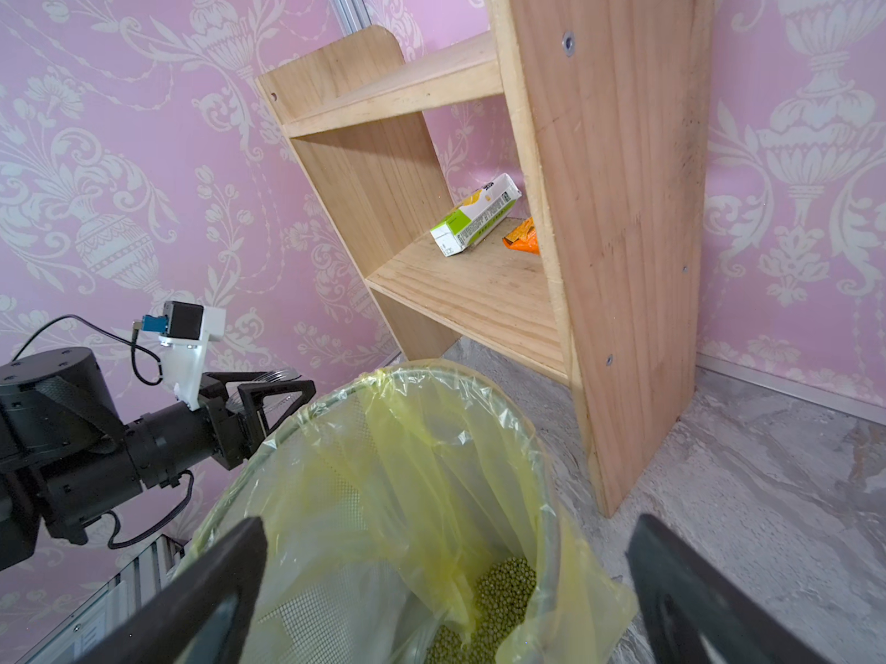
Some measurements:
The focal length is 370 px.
To line the gripper up with the yellow-lined bin at column 428, row 368, it needs to move 0.012 m to the left.
Relative to where the gripper currently aims, the mung beans at column 503, row 592 lies 0.060 m to the right and 0.307 m down.
Only counting the approach direction, the yellow-lined bin at column 428, row 368 is forward of the fingertip plane by 0.175 m.
Measured along the approach axis, the fingertips are short of the mung beans at column 503, row 592 by 0.163 m.
